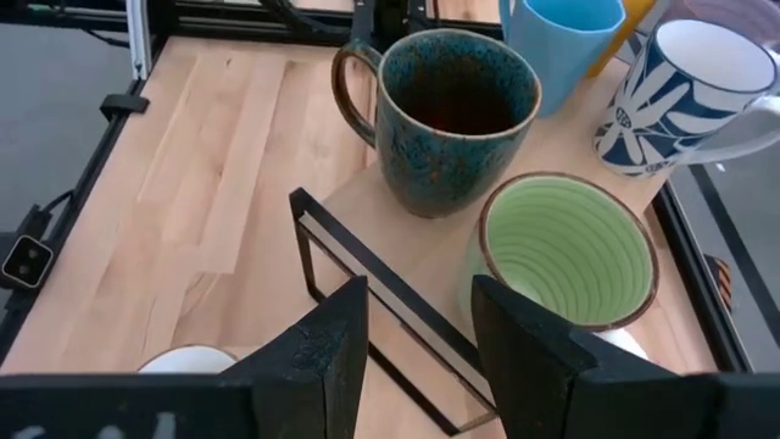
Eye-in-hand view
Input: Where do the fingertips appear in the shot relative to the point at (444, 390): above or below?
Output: Above
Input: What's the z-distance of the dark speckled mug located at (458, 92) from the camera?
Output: 278 millimeters
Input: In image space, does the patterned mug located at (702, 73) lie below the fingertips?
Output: No
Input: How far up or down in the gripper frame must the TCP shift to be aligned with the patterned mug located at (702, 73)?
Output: Up: 57 millimeters
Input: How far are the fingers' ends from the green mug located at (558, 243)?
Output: 156 millimeters
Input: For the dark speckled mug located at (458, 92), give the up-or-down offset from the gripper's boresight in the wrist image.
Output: Up: 44 millimeters
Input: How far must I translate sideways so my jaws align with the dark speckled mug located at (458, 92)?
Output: Right: 40 millimeters
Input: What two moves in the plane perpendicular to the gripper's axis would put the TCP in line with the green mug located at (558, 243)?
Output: Right: 92 millimeters, then down: 38 millimeters
